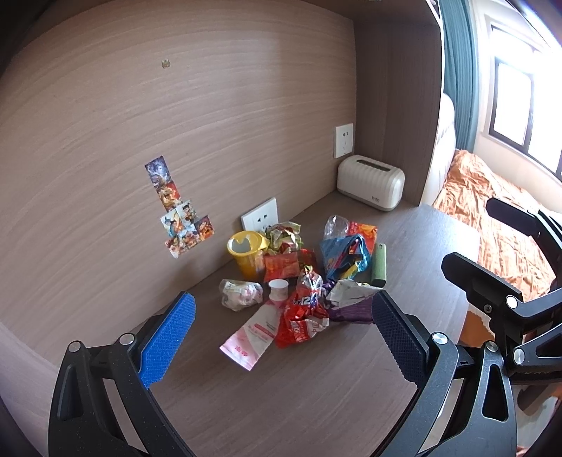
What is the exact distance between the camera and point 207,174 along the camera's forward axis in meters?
0.299

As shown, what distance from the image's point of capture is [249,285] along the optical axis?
32.2 centimetres

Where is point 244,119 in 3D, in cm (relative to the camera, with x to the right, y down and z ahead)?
(-5.5, -18.0, 29.6)

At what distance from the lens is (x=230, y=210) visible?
1.190 feet

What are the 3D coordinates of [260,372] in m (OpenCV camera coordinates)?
(-0.028, 0.188, 0.255)

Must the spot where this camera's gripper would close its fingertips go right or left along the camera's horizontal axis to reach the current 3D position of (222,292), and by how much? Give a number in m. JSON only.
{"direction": "left", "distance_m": 0.089}

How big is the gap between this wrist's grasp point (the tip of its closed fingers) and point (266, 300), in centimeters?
22.8

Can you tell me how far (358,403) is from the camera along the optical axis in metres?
0.206

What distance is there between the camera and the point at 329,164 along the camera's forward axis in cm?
50.9

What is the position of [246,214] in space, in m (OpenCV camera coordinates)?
(-0.063, -0.040, 0.387)

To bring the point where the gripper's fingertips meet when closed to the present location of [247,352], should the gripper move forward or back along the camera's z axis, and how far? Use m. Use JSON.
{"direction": "forward", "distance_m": 0.127}

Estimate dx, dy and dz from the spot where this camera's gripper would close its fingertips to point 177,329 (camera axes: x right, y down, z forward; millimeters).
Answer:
(-46, 7, -47)

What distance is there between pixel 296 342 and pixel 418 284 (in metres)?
0.243

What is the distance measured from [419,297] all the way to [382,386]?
172 millimetres

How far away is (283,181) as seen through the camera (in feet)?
1.394

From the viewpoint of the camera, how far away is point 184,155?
259 mm

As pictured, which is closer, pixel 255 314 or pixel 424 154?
pixel 255 314

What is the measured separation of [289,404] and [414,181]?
0.565m

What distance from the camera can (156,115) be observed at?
7.94 inches

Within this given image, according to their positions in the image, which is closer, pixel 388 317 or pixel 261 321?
pixel 388 317

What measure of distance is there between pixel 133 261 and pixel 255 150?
0.264 m

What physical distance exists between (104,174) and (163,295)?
0.230 m

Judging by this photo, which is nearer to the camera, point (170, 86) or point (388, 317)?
point (388, 317)

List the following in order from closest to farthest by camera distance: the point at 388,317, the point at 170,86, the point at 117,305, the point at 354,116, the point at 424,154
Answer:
1. the point at 388,317
2. the point at 170,86
3. the point at 117,305
4. the point at 424,154
5. the point at 354,116

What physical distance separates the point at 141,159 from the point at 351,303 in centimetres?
32.1

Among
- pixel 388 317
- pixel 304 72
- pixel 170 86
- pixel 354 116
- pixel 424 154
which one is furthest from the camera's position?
pixel 354 116

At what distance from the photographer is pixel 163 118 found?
21.2cm
